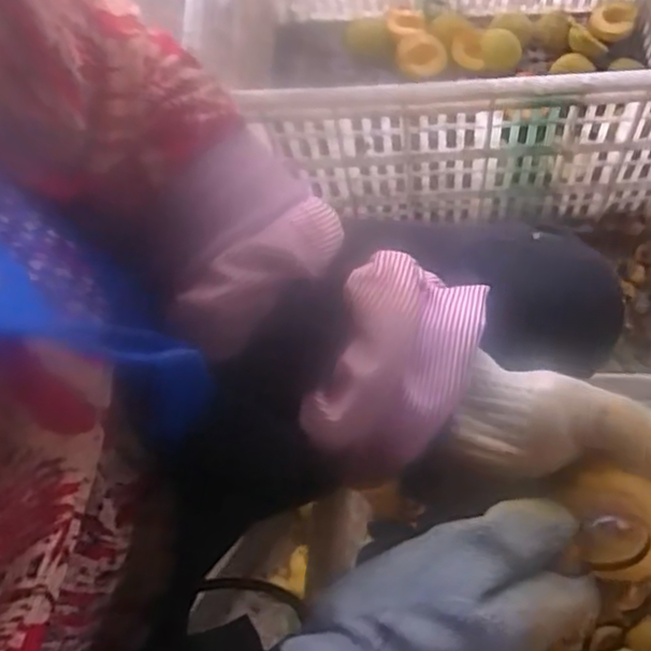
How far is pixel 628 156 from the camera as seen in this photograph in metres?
0.661

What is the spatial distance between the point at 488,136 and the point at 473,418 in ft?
1.428

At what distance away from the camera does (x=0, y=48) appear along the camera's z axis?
235 mm

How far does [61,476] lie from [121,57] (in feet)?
0.487

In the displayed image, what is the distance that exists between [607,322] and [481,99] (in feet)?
0.963

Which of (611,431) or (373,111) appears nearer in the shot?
(611,431)

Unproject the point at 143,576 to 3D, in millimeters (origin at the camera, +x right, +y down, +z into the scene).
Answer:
(-76, 111, 351)

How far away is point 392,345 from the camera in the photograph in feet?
0.977

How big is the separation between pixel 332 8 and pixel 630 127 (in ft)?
1.524

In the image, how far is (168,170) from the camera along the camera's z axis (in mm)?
299

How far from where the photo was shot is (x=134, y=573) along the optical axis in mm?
345

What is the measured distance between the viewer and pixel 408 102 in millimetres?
594

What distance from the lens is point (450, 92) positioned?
1.910 feet

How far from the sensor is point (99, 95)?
0.914 feet

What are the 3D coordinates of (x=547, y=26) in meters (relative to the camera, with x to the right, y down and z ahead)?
(0.291, -0.391, 0.890)

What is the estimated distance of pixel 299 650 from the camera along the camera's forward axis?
277 millimetres

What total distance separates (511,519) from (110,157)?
20.7 cm

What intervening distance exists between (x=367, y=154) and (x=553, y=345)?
35.8cm

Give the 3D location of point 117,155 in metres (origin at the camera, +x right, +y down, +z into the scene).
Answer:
(-0.073, -0.064, 0.288)
